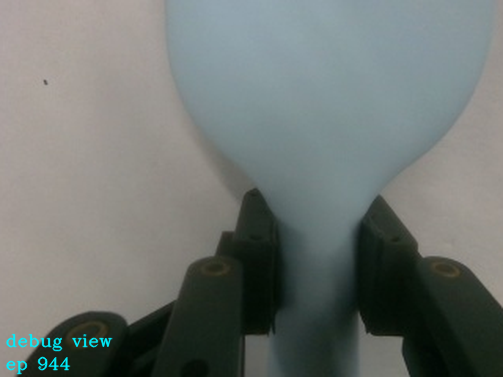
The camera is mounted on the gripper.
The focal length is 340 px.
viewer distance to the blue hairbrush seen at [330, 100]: 3 inches
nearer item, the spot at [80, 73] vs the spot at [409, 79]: the spot at [409, 79]
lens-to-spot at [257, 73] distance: 3 inches
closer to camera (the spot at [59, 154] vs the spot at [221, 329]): the spot at [221, 329]
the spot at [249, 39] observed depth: 3 inches
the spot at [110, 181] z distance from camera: 5 inches
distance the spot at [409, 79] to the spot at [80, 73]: 4 inches
